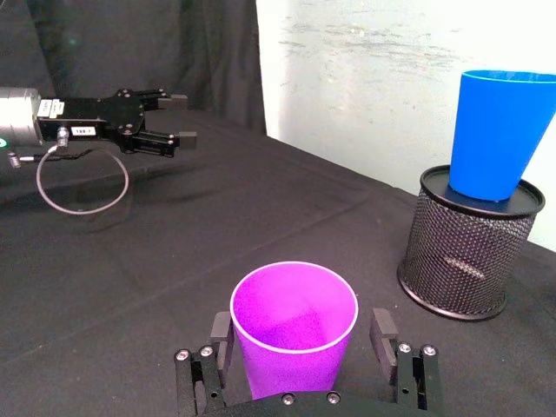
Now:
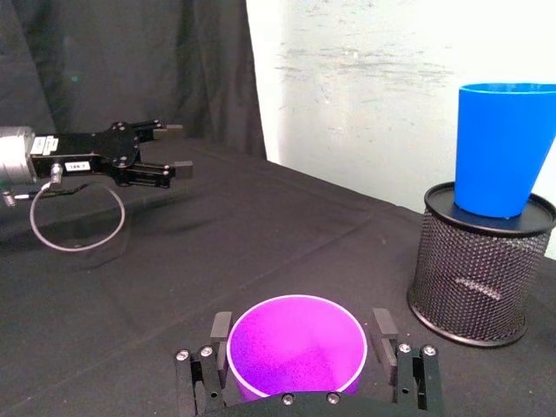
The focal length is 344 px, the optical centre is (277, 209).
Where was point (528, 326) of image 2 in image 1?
[507, 303]
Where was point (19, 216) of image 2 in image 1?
[22, 179]
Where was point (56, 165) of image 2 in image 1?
[63, 129]
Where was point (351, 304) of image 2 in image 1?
[344, 276]
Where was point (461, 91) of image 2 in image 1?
[463, 77]
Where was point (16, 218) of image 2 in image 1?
[19, 180]
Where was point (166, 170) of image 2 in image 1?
[171, 140]
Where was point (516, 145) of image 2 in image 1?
[511, 132]
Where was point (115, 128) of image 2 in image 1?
[120, 94]
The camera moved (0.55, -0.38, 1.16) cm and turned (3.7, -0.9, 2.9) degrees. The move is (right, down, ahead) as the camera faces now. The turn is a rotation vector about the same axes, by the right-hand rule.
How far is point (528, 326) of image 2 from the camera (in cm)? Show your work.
In image 1: (507, 303)
Lens distortion: small
With the camera's turn undone = (507, 303) rotated by (-3.7, 0.9, -2.9) degrees = (525, 316)
Parallax in y = 316 − 326 = -10 px
Pixels from centre = 316 − 209 = 107 px
Depth = (focal length × move down − pixels from centre × move ahead) ÷ parallax = (344 × (-0.38) − 107 × 1.16) ÷ (-10) = (-130.72 − 124.12) ÷ (-10) = -254.84 ÷ (-10) = 25.5 cm
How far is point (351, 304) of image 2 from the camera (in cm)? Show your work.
In image 1: (344, 276)
Lens distortion: small
With the camera's turn undone = (344, 276) rotated by (-3.7, 0.9, -2.9) degrees = (355, 296)
Parallax in y = 296 − 304 = -8 px, too small to triangulate
Depth by eye ≈ 29.8 cm
